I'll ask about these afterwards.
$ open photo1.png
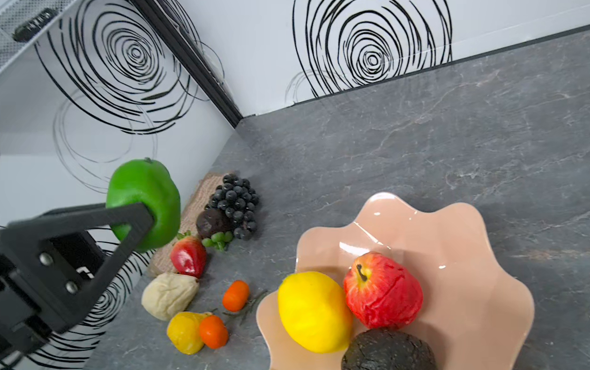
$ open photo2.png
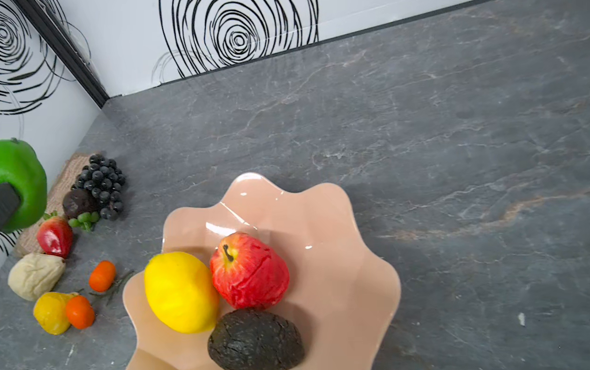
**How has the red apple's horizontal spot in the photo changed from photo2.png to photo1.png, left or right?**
right

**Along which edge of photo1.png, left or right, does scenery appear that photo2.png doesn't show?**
left

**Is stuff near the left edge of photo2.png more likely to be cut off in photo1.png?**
no

